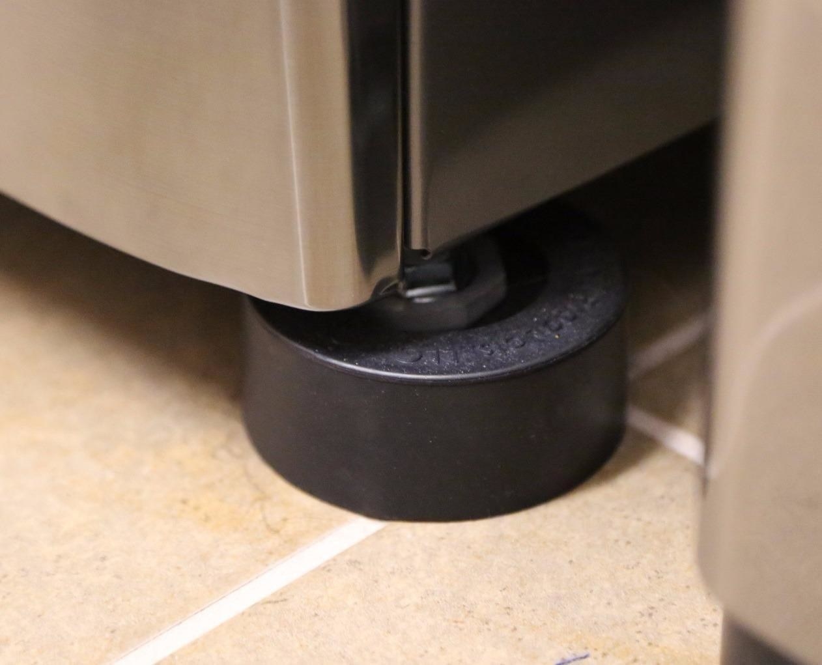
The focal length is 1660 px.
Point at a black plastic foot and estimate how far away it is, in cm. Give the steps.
Location: (451, 387)
Edge pixels: (257, 446), (622, 338)
Span in the image = √((622 - 257)² + (446 - 338)²) = 381 px
True span ≈ 7.5 cm
Distance from the camera = focal length × true span / span in the image = 1660 × 7.5 / 381 = 32.7 cm
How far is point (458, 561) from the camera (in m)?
0.32
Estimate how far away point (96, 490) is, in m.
0.34
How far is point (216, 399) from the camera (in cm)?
36.8
